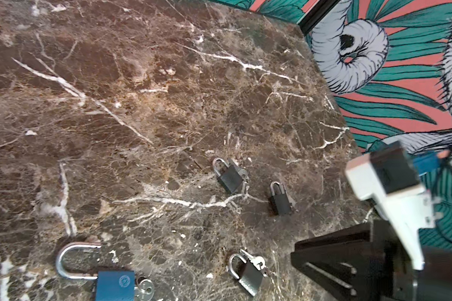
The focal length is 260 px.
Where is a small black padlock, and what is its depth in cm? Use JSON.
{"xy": [279, 198], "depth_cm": 40.2}
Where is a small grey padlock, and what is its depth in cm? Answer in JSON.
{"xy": [233, 177], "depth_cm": 36.8}
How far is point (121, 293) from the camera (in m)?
0.24
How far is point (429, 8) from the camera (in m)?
0.54
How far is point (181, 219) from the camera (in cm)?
31.4
